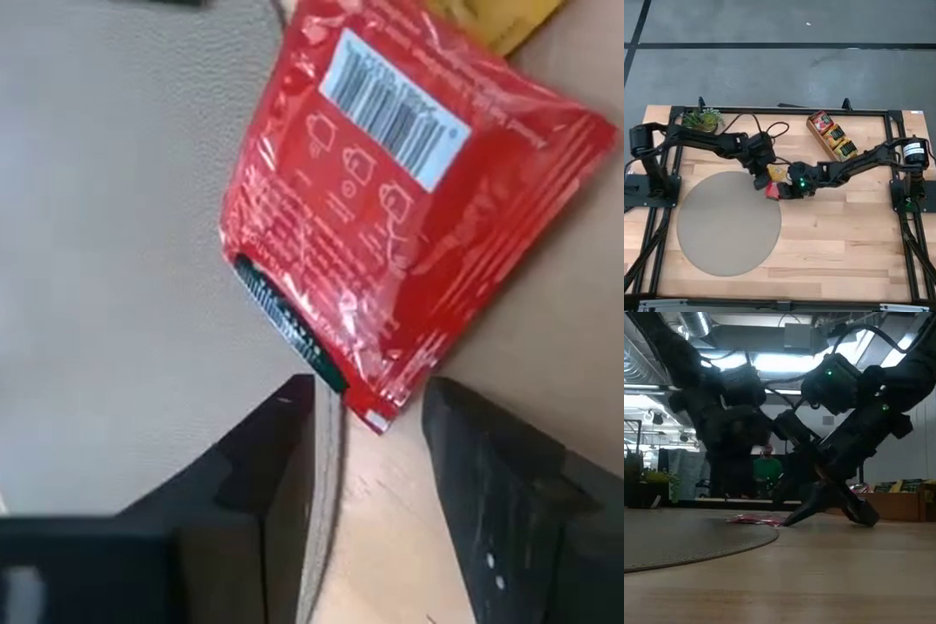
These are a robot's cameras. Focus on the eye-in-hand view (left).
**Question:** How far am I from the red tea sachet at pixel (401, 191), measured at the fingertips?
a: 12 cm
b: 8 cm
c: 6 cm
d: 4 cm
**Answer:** d

